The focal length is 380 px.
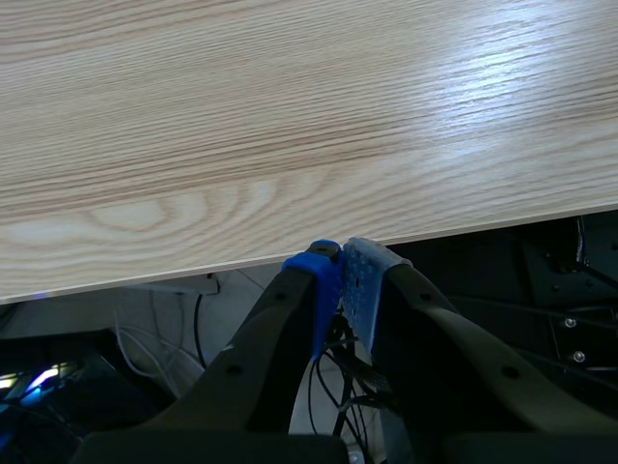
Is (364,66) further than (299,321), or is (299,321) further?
(364,66)

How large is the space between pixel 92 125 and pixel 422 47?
0.16 meters

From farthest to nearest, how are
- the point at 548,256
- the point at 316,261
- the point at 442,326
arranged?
the point at 548,256 → the point at 316,261 → the point at 442,326

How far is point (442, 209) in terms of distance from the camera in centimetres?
15.4

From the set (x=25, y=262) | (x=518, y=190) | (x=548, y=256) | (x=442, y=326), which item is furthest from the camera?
(x=548, y=256)

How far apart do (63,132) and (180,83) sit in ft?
0.20

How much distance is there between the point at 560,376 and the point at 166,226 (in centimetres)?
35.7

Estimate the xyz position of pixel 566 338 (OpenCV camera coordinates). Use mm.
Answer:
(228, 89, 336)

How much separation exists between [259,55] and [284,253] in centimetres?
9.4

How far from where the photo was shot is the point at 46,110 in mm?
185

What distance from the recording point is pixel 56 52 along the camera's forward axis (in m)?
0.19

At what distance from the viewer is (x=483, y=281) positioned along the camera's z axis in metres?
0.36

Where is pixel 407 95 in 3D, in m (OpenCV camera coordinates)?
(0.041, -0.063, 0.164)

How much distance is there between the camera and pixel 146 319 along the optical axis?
35.66 inches

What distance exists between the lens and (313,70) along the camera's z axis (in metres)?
0.17

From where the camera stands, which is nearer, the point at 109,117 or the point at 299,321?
the point at 299,321

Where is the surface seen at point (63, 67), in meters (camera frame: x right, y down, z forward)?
(-0.124, -0.087, 0.188)

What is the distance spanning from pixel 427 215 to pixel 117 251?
135 mm

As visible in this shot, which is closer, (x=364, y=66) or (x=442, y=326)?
(x=442, y=326)

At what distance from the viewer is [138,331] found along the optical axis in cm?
90.3

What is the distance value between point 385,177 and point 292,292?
0.276 feet

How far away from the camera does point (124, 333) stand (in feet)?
2.97

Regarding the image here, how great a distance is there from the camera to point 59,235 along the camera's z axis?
0.17 metres
